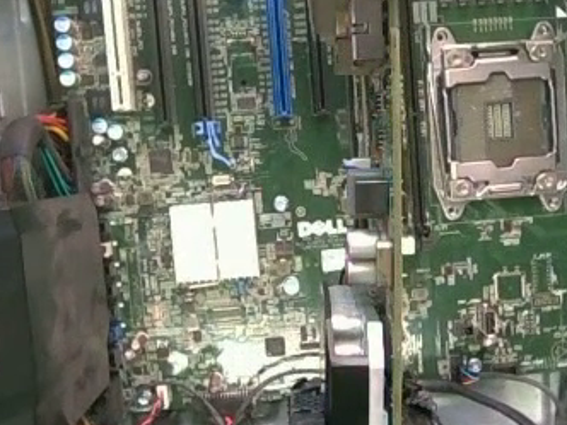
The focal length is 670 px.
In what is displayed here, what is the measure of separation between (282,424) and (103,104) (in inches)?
7.75

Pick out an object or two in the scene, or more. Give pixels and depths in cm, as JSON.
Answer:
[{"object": "green motherboard", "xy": [508, 282], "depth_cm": 36.7}, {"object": "gpu", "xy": [359, 386], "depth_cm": 12.7}, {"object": "white square", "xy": [205, 241], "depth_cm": 36.0}]

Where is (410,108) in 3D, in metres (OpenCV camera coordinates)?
(0.068, -0.055, 0.354)

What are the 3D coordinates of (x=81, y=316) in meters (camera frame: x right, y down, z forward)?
(-0.090, 0.046, 0.306)

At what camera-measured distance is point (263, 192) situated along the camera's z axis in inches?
14.24

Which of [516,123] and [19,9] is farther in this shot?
[516,123]

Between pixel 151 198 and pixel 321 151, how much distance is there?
0.307ft

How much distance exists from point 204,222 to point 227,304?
0.047m

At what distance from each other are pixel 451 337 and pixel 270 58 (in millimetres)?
181

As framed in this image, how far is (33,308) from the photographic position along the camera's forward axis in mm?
256

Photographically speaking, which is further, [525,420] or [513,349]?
[513,349]

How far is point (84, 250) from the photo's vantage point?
0.316m

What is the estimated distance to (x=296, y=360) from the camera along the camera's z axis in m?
0.370

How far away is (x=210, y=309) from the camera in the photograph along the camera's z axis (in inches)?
14.48

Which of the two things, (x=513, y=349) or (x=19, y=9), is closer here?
(x=19, y=9)

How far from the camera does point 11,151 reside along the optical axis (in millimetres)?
292

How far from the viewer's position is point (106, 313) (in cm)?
34.4

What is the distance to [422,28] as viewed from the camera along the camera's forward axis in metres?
0.353
